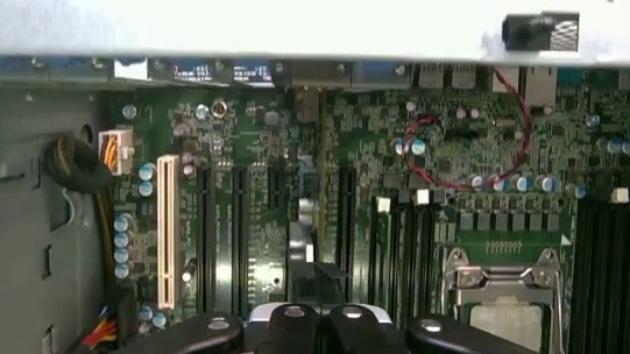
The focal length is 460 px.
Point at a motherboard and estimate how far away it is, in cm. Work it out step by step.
Location: (440, 190)
Opposite edges: (114, 200), (577, 214)
Size in the image = √((577 - 114)² + (214 - 200)²) = 463 px
Actual size ≈ 27.5 cm
Depth = focal length · actual size / size in the image = 460 · 27.5 / 463 = 27.3 cm
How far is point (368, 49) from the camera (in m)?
0.11
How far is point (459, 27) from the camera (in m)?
0.12
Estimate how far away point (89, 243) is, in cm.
25.2
